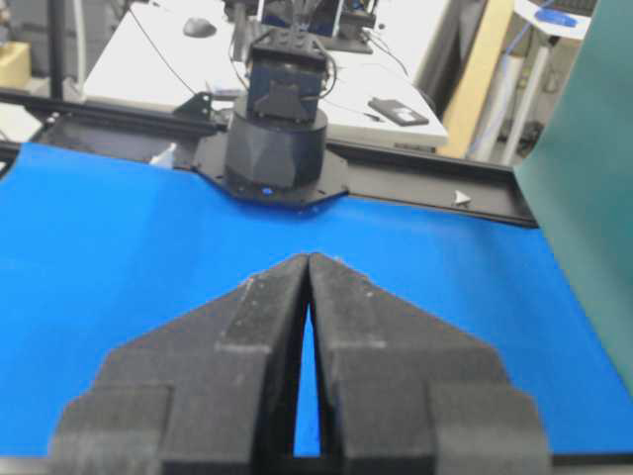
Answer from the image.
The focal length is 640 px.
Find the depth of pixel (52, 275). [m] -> 0.552 m
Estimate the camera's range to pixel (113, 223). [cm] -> 63.7 cm
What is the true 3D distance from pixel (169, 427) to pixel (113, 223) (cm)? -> 58.9 cm
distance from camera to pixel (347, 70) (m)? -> 1.351 m
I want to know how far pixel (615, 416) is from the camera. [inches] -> 19.7 in
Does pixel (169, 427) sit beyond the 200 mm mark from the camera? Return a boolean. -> false
